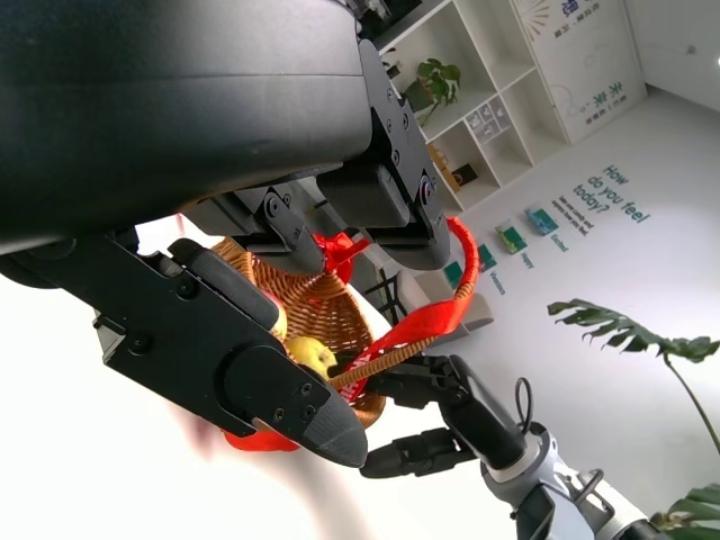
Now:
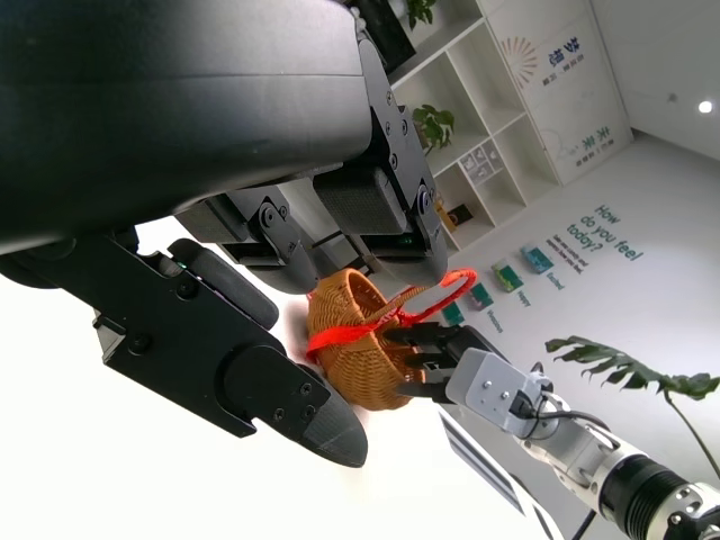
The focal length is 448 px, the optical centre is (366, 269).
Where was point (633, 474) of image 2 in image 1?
moved
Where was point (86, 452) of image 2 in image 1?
[81, 441]
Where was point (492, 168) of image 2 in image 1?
[498, 126]
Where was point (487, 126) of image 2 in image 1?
[495, 82]
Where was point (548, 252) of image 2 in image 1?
[553, 213]
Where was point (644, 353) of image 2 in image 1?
[645, 316]
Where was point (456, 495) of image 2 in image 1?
hidden
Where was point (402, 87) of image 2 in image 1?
[406, 39]
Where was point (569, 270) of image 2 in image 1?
[574, 232]
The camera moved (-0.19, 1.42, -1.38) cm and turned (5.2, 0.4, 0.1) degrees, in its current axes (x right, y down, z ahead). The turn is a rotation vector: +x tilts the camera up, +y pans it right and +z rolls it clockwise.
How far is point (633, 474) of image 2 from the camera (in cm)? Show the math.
Match in image 1: it moved, so can't triangulate
Depth ≈ 36.9 cm
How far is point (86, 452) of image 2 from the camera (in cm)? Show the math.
Match in image 1: (81, 441)
Lens distortion: small
Corrected for the turn = (81, 441) rotated by (-5.2, -0.4, -0.1) degrees = (65, 491)
Shift in y = 491 - 452 = 39 px
Pixels from centre = 491 - 269 = 222 px
Depth = (focal length × move down - pixels from centre × move ahead) / shift = (448 × 1.42 - 222 × (-1.38)) / 39 = (636.16 - (-306.36)) / 39 = 942.52 / 39 = 24.2 cm
